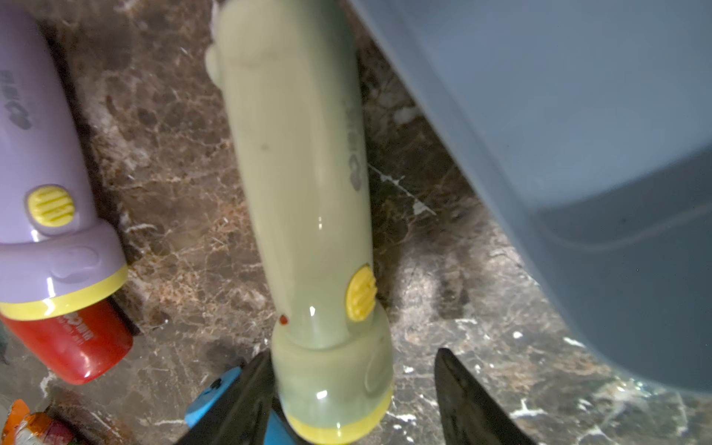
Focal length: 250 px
From where the picture was taken, the surface at (325, 295) is about 7.4 cm away.
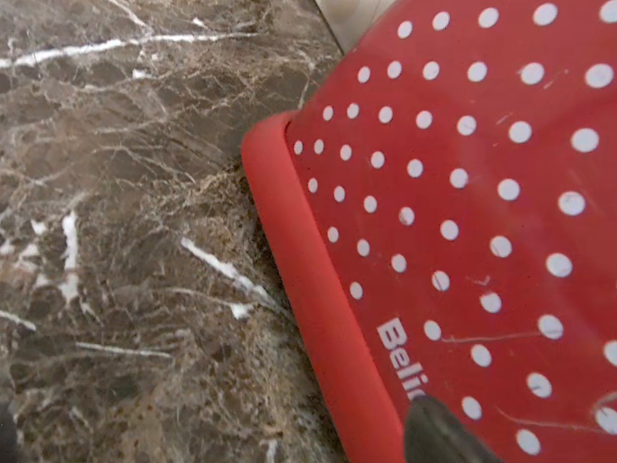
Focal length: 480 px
From where the picture was taken, the red polka-dot toaster seen at (601, 210) is about 15.1 cm away.
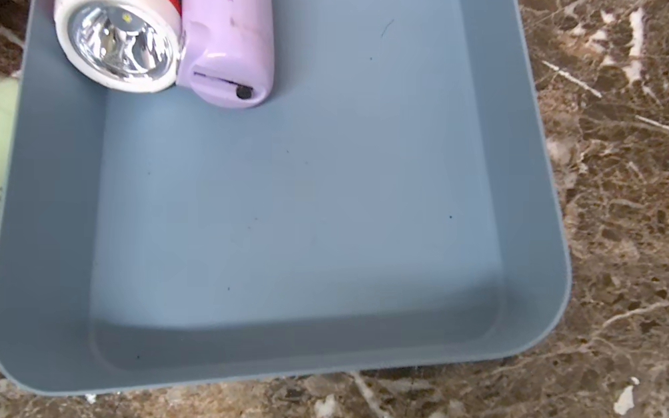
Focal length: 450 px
From where the picture was taken, the blue-grey storage box seen at (308, 193) is about 19.7 cm away.
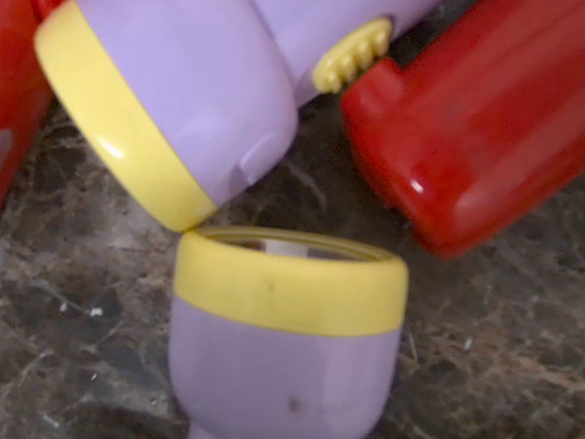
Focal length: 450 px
From where the picture was taken, the surface at (312, 326) is about 7.1 cm away.
